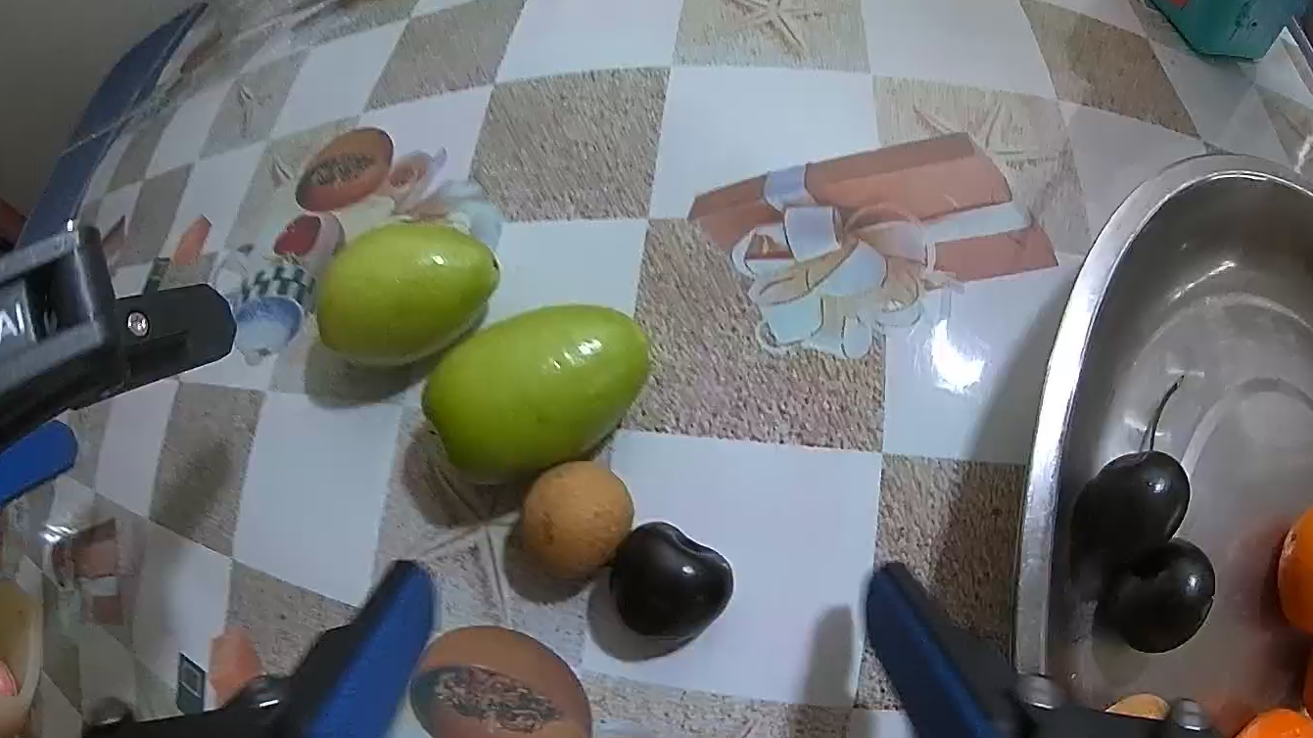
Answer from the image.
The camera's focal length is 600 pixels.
Query: Determine the physical width of the small tan fruit seen at <579, 508>. Answer in millimeters. Digits only.
Result: 23
Query: Checking: how far is the small tan fruit seen at <579, 508> from my camera right now (millimeters)? Digits only.
Result: 127
